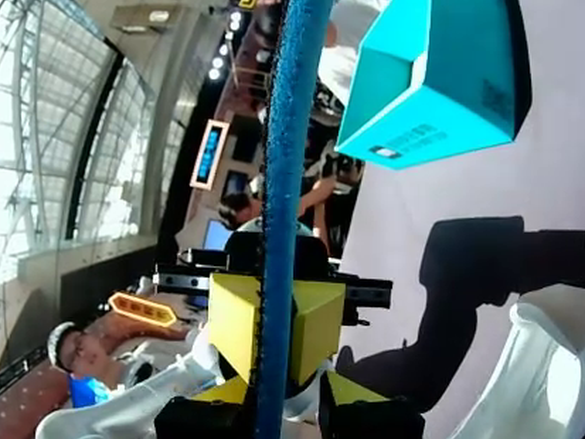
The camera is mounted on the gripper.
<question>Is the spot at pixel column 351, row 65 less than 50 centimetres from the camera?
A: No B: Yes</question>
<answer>A</answer>
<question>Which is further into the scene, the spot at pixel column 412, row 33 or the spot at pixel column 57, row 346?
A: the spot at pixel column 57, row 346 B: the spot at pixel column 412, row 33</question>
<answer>A</answer>
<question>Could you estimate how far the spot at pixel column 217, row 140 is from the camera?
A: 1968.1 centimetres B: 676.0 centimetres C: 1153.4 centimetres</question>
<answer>B</answer>
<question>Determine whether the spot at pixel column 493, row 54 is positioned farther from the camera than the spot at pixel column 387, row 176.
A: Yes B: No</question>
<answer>B</answer>
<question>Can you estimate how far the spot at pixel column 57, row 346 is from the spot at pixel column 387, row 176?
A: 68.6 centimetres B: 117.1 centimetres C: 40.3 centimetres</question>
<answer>B</answer>
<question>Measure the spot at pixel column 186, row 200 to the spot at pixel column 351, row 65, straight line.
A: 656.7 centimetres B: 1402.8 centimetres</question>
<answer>A</answer>
